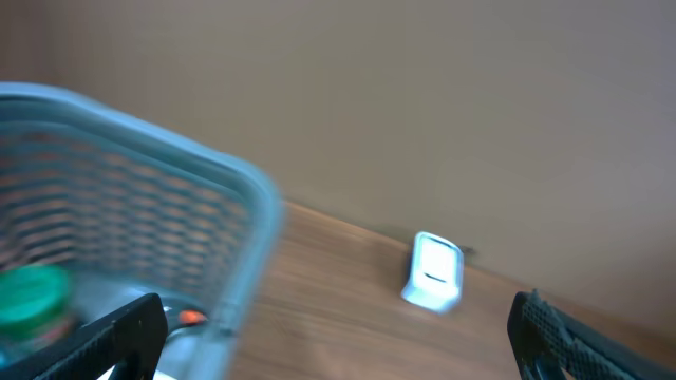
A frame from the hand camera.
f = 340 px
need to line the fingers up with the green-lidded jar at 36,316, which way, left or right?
Left

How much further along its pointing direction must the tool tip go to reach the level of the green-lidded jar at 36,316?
7.0 inches

